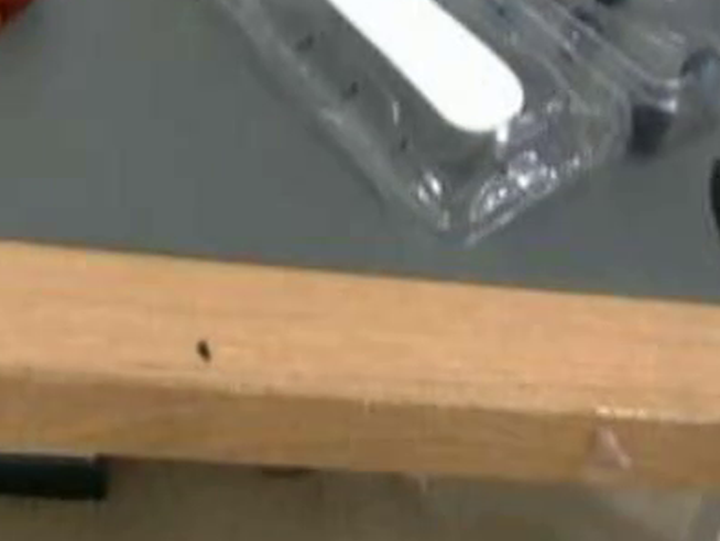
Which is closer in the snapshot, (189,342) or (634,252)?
(189,342)

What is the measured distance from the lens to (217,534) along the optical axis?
1.189m

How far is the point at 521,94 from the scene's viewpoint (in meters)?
0.339

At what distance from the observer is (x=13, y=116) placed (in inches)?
12.05

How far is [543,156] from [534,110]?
15 millimetres

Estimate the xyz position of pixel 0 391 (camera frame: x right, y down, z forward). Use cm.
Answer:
(-9.6, 2.4, 23.3)

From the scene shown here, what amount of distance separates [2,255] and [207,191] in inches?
2.83

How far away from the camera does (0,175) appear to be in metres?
0.284

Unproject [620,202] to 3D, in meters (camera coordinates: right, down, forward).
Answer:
(0.097, -0.020, 0.347)

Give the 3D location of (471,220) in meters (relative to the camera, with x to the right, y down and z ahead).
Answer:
(0.037, -0.013, 0.310)

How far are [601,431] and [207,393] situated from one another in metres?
0.113

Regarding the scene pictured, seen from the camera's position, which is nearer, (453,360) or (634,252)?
(453,360)

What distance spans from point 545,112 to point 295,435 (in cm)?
14.0

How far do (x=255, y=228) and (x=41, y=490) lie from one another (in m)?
0.974

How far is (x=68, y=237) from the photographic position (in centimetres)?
27.0

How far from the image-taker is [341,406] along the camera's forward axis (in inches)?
9.91

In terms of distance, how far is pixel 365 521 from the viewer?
4.126ft

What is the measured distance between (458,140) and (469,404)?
0.302 feet

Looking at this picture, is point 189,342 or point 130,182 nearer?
point 189,342

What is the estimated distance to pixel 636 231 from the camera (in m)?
0.335

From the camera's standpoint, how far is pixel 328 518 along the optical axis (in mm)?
1248
